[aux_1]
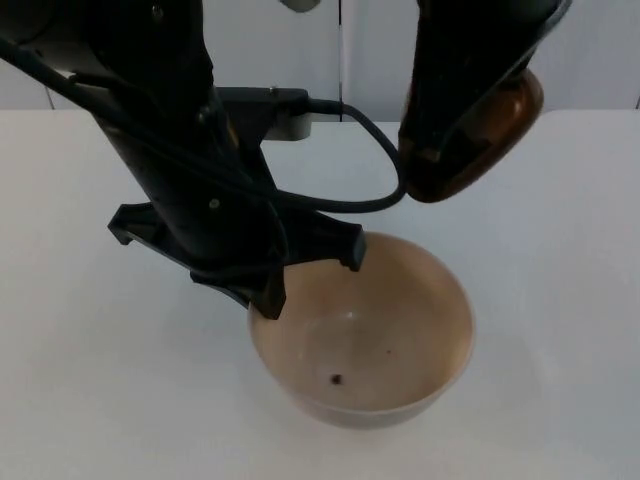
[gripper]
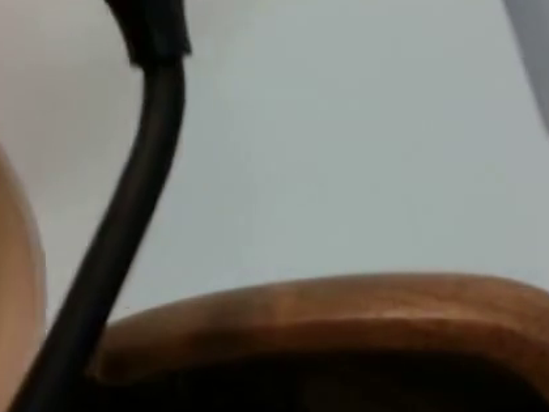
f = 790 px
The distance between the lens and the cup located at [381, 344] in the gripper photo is 9.8 cm.
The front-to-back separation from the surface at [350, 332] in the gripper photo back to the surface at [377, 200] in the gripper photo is 36.9 cm.
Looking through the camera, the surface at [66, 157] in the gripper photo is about 34.3 cm away.
